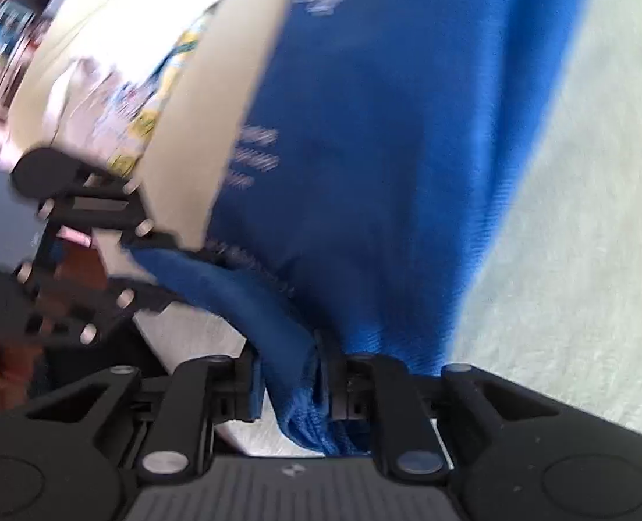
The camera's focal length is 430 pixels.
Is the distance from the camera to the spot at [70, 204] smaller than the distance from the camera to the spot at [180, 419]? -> no
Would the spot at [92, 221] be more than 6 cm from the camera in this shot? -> yes
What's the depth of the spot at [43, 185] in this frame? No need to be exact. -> approximately 13 cm
